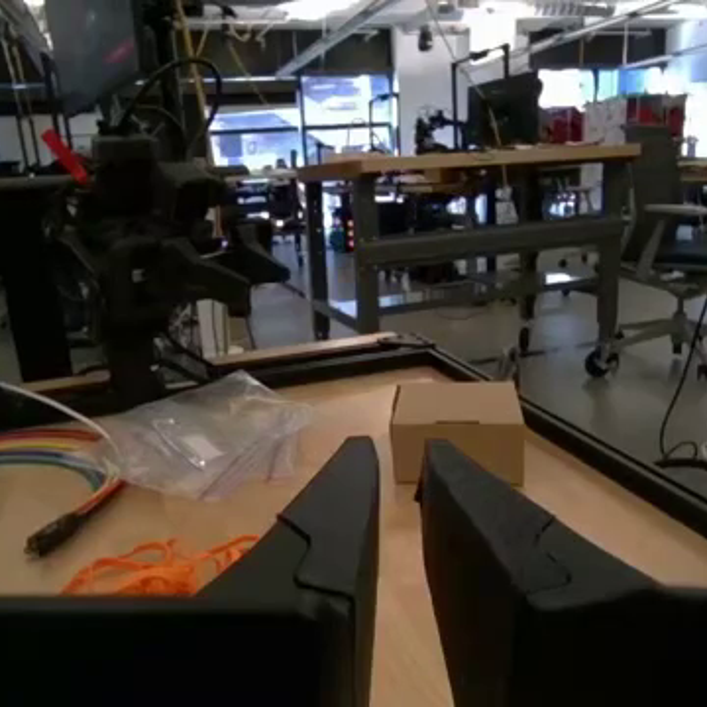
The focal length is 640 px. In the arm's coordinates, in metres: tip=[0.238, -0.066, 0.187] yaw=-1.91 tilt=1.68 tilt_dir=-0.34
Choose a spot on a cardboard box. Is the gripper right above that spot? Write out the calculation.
Cardboard box: at (468, 413)
Spot straight below the gripper: below the picture
Offset right in the picture ≈ 0.093 m
Offset up in the picture ≈ 0.390 m
Picture right, in the arm's axes = (cos(yaw), sin(yaw)) = (cos(-1.91), sin(-1.91)) = (-0.333, -0.943)
Picture up, in the arm's axes = (-sin(yaw), cos(yaw)) = (0.943, -0.333)
Move = offset right × picture right + offset up × picture up = 0.093 × (-0.333, -0.943) + 0.390 × (0.943, -0.333) = (0.337, -0.218) m
Target = tip + move = (0.238, -0.066) + (0.337, -0.218) = (0.575, -0.284) m
Distance to move = √(0.337² + (-0.218)²) = 0.401 m
Lined up (within 0.02 m)? 0.401 ≥ 0.02, so no
